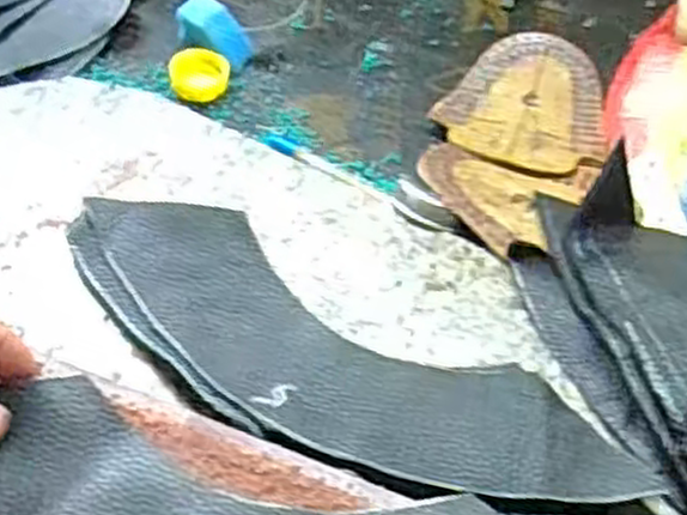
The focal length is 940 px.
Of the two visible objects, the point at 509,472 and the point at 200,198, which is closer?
the point at 509,472

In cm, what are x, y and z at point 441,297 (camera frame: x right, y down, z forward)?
(4.2, 1.7, 40.5)

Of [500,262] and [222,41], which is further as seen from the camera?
[222,41]

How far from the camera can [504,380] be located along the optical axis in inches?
14.53

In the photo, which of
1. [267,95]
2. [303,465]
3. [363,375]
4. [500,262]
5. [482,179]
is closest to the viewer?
[303,465]

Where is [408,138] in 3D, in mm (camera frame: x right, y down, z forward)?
(34, -62, 492)

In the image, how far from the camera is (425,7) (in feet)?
1.84

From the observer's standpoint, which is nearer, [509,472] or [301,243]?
[509,472]

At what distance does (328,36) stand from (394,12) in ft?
0.15

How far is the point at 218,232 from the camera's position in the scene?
0.41 meters

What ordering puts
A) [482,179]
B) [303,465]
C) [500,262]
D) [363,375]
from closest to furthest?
1. [303,465]
2. [363,375]
3. [500,262]
4. [482,179]

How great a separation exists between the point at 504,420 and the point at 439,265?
3.30 inches

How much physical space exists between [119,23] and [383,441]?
12.11 inches

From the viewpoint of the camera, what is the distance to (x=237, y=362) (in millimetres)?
370

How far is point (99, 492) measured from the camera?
317 millimetres

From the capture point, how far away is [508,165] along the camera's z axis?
46.5 cm

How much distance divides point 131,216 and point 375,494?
164 millimetres

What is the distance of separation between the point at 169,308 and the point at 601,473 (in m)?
0.18

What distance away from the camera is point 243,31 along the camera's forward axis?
52.5 cm

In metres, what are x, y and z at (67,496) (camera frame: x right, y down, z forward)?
(-0.092, 0.079, 0.316)

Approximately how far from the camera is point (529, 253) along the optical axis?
0.41 meters

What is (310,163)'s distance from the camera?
456 millimetres

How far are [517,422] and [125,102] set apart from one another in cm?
25.5
